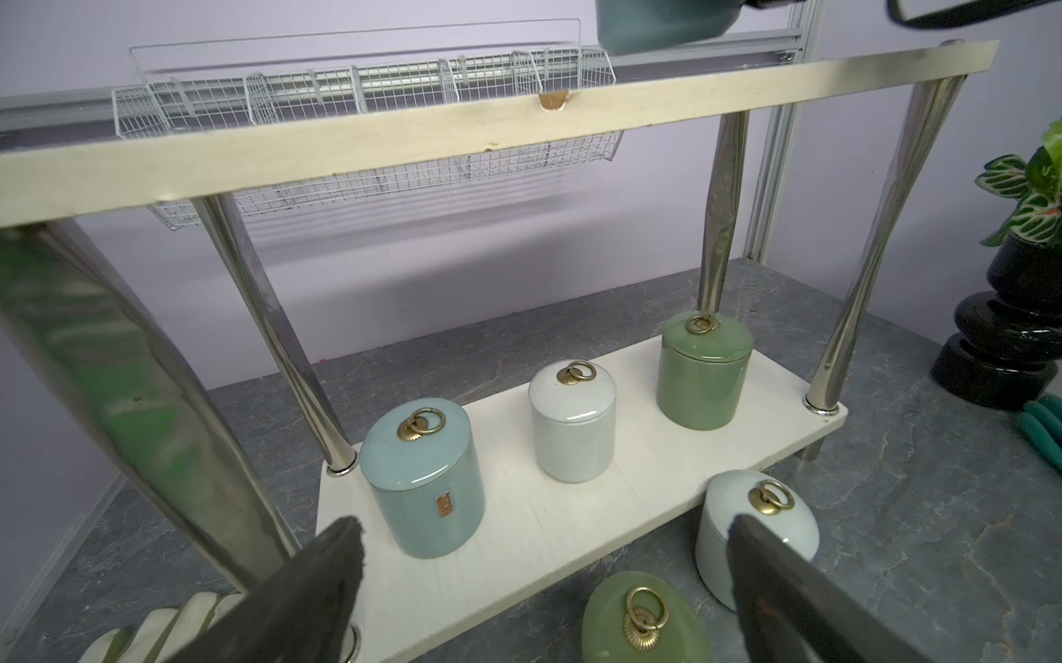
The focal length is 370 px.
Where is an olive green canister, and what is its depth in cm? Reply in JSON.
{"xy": [706, 343], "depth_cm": 33.6}
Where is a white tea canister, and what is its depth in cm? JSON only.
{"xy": [573, 388], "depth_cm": 30.6}
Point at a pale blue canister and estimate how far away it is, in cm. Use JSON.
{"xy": [418, 450], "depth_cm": 26.1}
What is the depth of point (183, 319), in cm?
57.4
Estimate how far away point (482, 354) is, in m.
0.620
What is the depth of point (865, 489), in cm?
37.5
